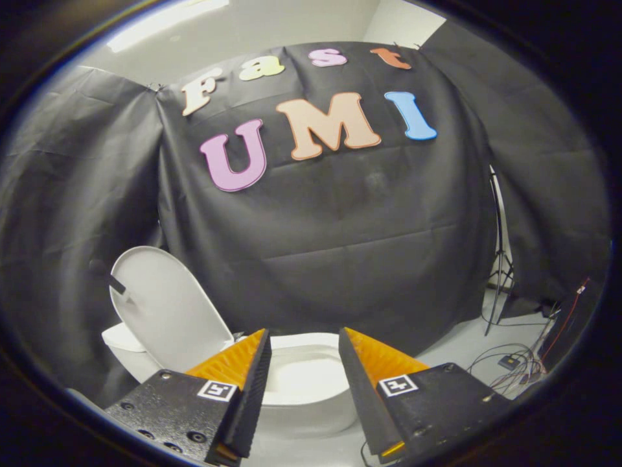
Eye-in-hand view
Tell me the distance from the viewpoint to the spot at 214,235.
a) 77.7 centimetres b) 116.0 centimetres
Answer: a
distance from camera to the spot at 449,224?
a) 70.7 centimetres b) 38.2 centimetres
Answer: a
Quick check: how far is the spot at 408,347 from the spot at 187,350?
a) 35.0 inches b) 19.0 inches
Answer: a
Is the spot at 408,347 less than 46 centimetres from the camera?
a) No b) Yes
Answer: a
